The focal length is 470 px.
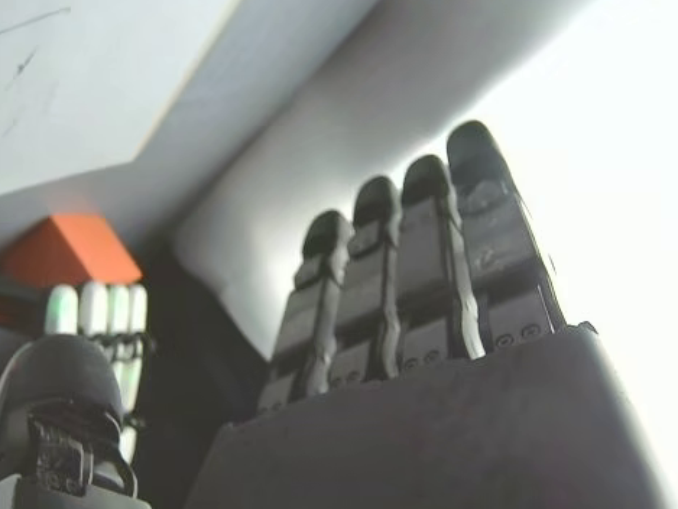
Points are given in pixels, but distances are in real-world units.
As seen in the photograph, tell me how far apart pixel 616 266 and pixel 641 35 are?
165 mm

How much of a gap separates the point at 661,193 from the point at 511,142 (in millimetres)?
111

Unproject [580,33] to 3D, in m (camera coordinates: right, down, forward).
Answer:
(0.156, -0.142, 0.330)

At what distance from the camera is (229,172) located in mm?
504

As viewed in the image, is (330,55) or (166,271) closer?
(330,55)

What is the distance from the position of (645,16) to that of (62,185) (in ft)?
1.237

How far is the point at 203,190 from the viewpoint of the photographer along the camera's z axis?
1.679 ft

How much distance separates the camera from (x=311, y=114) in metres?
0.439

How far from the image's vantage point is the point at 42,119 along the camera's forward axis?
0.228m

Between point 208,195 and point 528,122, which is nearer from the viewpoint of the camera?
point 528,122

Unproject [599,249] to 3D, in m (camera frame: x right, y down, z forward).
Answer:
(0.206, -0.003, 0.387)

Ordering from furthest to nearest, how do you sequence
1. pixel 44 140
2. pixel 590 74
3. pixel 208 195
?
pixel 208 195
pixel 590 74
pixel 44 140

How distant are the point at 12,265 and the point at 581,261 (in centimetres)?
44.4

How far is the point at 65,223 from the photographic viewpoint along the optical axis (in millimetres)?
345

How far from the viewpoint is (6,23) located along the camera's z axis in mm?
168

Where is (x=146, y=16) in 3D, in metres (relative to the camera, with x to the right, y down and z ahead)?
(-0.083, -0.102, 0.214)

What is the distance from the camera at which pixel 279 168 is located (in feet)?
1.540

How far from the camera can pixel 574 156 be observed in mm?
367

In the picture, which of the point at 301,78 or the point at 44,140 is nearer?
the point at 44,140

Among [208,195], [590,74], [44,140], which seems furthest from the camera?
[208,195]

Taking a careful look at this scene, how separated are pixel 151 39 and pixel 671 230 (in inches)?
14.32

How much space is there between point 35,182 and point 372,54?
0.263m

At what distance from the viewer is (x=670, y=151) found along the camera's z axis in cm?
34.0
